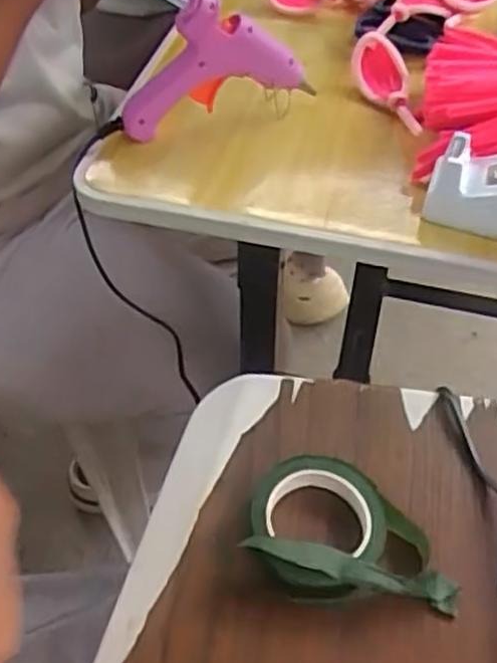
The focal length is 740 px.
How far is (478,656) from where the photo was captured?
1.067 ft

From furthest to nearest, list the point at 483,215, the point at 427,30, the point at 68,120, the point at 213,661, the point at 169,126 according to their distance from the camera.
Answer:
1. the point at 68,120
2. the point at 427,30
3. the point at 169,126
4. the point at 483,215
5. the point at 213,661

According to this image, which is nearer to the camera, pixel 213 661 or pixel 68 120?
pixel 213 661

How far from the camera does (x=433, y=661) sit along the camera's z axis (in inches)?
12.66

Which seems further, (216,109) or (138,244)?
(138,244)

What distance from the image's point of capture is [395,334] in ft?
2.157

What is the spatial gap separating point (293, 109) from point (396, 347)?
23.6 centimetres

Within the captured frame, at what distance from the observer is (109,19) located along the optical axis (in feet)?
3.590

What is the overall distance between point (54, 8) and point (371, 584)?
57.8 cm

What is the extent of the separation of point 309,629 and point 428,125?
1.137 feet

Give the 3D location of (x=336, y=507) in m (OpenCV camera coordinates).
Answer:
(0.042, 0.084, 0.365)

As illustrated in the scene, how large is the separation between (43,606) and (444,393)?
0.995 feet

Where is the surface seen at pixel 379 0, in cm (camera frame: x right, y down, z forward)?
(11.3, -28.7, 62.9)

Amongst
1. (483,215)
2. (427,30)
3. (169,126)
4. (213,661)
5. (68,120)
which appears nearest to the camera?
(213,661)

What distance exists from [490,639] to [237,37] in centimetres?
38.3

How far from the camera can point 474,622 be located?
13.13 inches

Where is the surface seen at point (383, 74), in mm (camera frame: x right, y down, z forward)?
(109, -207, 590)

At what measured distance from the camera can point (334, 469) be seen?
364 mm

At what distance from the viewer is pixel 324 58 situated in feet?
2.024

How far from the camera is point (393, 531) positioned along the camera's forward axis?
361 mm

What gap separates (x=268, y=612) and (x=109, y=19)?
994mm

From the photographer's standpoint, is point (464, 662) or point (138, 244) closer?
point (464, 662)

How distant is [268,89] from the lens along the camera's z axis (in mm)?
532
